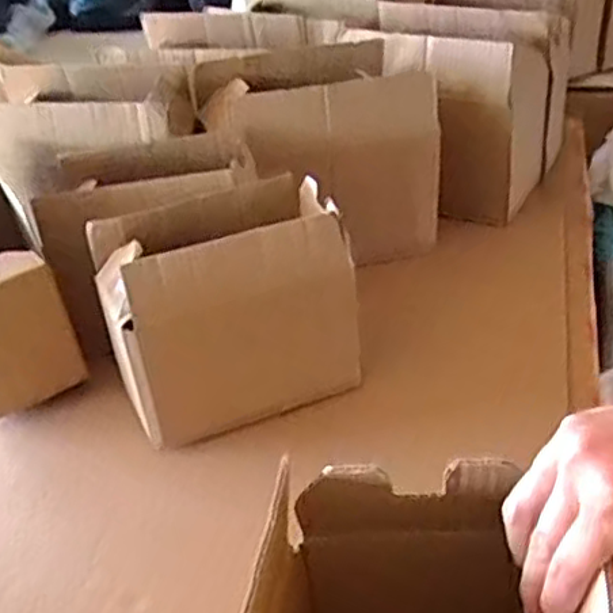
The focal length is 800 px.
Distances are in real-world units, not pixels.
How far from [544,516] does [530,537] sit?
0.015 metres

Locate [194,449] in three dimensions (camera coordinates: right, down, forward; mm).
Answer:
(-97, 124, 693)

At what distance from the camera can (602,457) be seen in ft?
1.007

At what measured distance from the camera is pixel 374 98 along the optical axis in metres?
0.816

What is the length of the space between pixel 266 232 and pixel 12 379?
27.6 cm

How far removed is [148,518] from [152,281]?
0.619 feet

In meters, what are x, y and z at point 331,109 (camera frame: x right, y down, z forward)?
(0.026, -0.204, 0.819)

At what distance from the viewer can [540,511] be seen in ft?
1.111

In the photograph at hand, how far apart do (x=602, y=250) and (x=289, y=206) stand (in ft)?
2.387

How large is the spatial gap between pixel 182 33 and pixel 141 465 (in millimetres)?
594

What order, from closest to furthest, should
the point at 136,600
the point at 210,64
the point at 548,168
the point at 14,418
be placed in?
the point at 136,600
the point at 14,418
the point at 210,64
the point at 548,168

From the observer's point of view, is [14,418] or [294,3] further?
[294,3]

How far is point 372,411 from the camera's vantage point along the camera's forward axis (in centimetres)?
74.3

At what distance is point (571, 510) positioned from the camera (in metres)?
0.323

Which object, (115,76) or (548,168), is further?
(548,168)

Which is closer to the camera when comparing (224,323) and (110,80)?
(224,323)

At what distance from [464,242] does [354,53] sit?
10.39 inches

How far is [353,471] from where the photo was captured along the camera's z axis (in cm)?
37.2

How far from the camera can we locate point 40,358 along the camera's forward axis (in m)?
0.724

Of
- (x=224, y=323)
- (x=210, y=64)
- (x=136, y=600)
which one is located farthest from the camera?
(x=210, y=64)

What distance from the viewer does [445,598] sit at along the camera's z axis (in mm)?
522

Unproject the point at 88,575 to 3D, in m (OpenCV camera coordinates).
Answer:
(-0.163, 0.202, 0.603)

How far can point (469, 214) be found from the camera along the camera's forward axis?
39.20 inches
